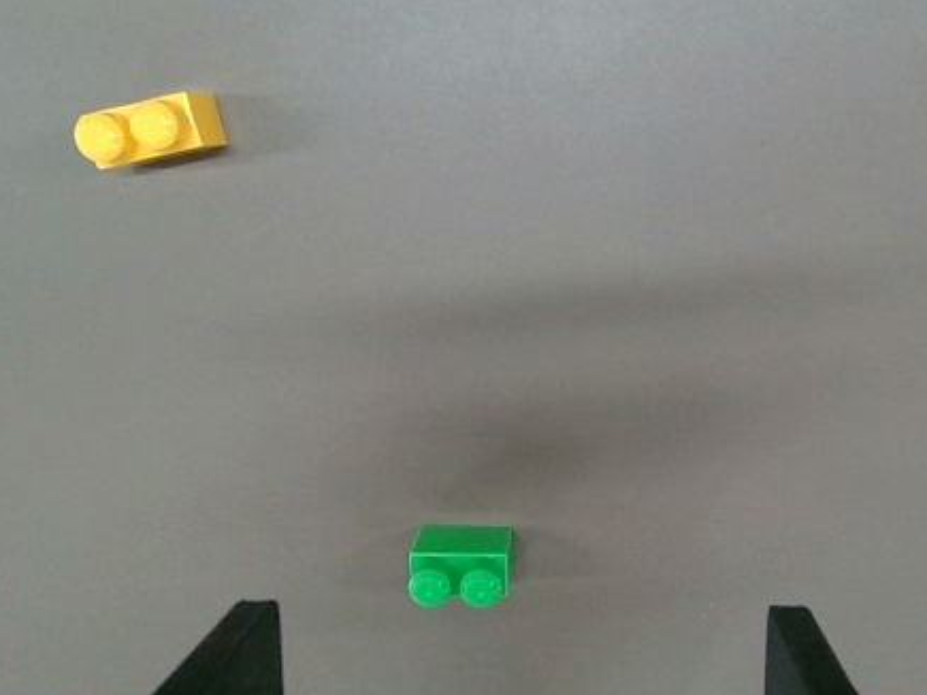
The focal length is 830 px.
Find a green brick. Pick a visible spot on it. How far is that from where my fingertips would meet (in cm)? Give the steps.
Where the fingertips would meet: pixel (528, 624), depth ≈ 16.4 cm
Green brick: pixel (461, 563), depth ≈ 53.3 cm
Forward = object depth − fingertip depth = 53.3 − 16.4 = 36.9 cm
Right of the fingertips ≈ -6.6 cm
Down from the fingertips ≈ 10.0 cm
Straight-line distance = √(forward² + right² + down²) = √(36.9² + (-6.6)² + 10.0²) = 38.8 cm
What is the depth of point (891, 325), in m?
0.54
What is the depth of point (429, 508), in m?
0.57
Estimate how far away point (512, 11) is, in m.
0.49
